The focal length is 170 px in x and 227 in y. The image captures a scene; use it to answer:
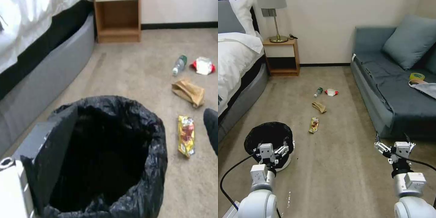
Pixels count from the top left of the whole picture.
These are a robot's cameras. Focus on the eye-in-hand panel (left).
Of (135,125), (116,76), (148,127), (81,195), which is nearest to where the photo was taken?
(148,127)

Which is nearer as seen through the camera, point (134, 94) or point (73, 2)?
point (134, 94)

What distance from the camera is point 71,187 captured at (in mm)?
446

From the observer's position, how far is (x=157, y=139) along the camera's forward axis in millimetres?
290

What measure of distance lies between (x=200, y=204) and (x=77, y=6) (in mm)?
1234

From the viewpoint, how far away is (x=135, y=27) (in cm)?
156.3

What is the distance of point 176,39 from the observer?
146.4 centimetres

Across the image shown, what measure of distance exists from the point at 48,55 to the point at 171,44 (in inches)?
39.72

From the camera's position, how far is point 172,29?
1690 millimetres

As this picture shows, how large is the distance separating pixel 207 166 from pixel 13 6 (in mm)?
801

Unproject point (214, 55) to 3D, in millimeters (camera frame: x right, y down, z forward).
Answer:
(801, -305, 1172)

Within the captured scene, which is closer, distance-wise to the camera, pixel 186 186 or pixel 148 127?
pixel 148 127

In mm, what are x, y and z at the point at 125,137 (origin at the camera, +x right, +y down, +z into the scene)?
(43, 53, 417)

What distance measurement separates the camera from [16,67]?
2.299 ft

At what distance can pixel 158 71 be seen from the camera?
1.085m

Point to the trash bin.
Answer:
(107, 150)

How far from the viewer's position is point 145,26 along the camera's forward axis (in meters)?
1.742

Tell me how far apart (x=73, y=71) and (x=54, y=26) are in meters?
0.236
